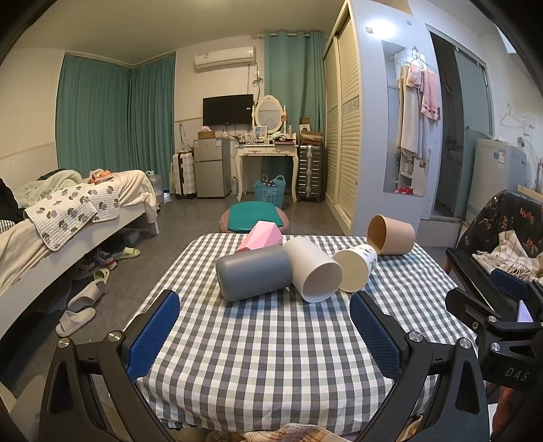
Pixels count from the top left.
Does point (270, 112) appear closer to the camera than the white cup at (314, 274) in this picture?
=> No
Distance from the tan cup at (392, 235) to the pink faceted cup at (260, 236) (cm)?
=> I'd say 26.8 cm.
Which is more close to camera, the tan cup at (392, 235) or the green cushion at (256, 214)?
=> The tan cup.
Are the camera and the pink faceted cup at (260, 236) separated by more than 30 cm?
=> Yes
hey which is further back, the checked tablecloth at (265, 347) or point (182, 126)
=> point (182, 126)
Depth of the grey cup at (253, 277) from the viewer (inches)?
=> The grey cup at (253, 277) sits about 11.3 in away.
